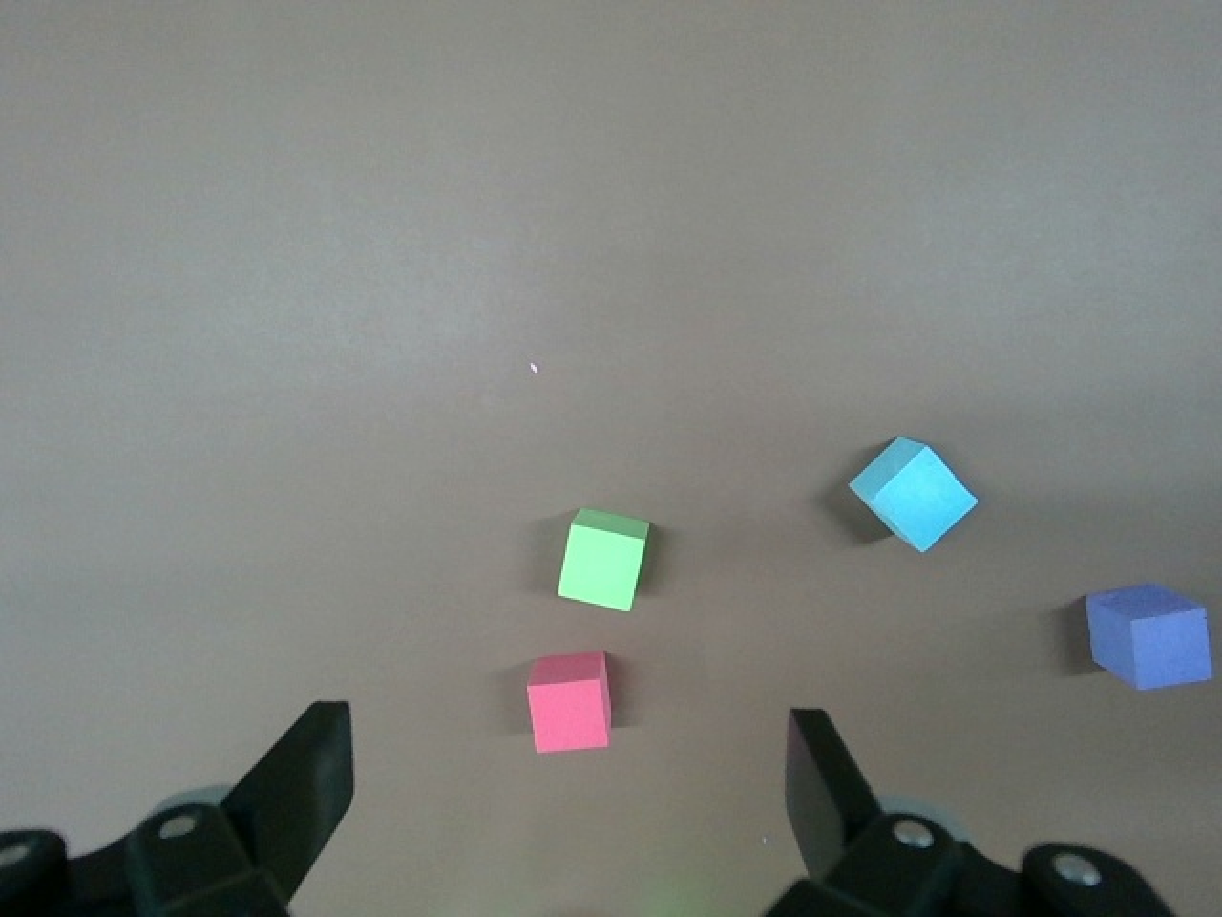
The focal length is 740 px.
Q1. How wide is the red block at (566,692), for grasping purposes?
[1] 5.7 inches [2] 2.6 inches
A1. 2

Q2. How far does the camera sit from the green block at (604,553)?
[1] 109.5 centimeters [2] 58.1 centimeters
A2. 2

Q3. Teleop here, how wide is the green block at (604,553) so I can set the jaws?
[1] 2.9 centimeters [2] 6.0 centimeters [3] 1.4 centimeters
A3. 2

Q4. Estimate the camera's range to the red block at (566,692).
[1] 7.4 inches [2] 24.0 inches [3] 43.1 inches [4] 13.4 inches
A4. 2

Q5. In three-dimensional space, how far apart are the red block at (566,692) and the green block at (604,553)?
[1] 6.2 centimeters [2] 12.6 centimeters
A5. 2

